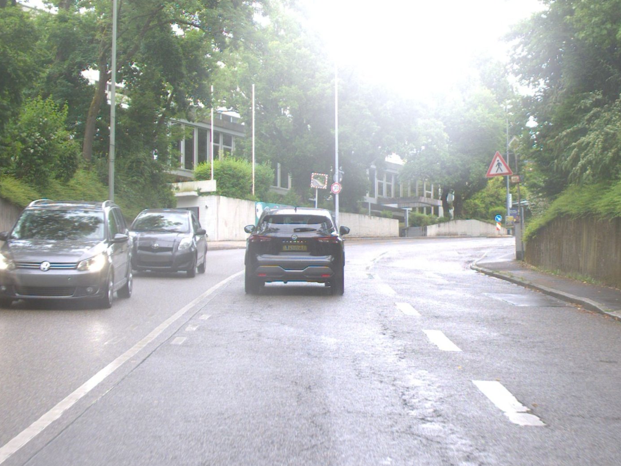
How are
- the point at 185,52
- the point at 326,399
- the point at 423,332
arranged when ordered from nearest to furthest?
the point at 326,399, the point at 423,332, the point at 185,52

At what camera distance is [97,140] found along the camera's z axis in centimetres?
5447

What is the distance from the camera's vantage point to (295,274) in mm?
26946

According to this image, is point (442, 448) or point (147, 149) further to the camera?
point (147, 149)

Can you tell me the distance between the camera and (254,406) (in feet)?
37.9

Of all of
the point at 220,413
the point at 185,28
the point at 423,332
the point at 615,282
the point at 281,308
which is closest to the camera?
the point at 220,413

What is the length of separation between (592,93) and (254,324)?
52.7 feet

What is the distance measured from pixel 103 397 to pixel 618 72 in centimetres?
2223

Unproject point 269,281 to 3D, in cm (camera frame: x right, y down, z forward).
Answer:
(-72, 85, 2729)

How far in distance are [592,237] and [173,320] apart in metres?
16.2

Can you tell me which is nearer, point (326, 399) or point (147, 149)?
point (326, 399)

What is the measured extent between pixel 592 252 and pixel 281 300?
11.3 metres

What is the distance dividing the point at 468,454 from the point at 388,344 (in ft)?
25.6

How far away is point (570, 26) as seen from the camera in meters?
37.3

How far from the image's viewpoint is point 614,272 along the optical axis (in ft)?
102

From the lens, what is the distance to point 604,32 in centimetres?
3063

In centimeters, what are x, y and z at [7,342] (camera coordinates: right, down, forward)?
(-331, 119, 1669)

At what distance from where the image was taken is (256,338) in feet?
57.0

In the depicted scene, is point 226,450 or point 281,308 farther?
point 281,308

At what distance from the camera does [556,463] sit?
9.24 m

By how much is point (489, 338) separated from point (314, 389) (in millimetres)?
5842

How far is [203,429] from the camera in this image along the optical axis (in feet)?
34.4

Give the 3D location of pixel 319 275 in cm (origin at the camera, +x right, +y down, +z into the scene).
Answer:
(16, 76, 2713)
